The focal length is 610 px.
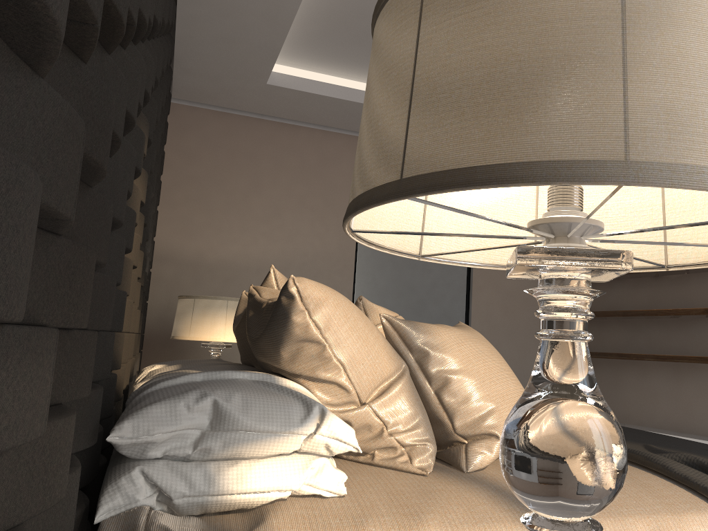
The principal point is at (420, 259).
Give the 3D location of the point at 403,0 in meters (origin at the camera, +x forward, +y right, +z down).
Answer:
(0.55, -0.02, -0.23)

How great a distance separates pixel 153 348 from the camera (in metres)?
4.00

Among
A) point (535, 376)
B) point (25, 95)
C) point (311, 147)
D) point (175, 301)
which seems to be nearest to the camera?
point (25, 95)

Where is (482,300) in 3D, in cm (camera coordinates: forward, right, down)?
(496, 50, 33)

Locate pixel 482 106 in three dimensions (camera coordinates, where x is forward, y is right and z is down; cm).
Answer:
(45, 5, -11)

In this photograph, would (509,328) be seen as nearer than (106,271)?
No

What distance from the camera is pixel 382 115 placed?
1.76ft

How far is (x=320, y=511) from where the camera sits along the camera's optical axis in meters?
1.12

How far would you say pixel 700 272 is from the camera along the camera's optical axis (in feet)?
14.4

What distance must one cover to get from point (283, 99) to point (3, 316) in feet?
12.9

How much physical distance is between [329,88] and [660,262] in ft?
11.5

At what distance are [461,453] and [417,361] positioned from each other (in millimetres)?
255

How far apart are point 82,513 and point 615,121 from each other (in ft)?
3.51

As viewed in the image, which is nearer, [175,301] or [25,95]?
[25,95]

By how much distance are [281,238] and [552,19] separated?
4107mm

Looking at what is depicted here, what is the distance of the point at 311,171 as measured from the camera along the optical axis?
455 cm

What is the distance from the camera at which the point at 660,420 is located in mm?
4564

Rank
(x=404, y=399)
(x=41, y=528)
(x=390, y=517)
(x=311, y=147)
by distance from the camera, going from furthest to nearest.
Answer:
(x=311, y=147) > (x=404, y=399) > (x=390, y=517) > (x=41, y=528)

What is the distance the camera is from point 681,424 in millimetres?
4415

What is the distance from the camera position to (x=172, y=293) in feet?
13.4

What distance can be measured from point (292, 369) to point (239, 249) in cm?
305

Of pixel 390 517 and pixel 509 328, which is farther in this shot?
pixel 509 328

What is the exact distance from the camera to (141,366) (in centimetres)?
396
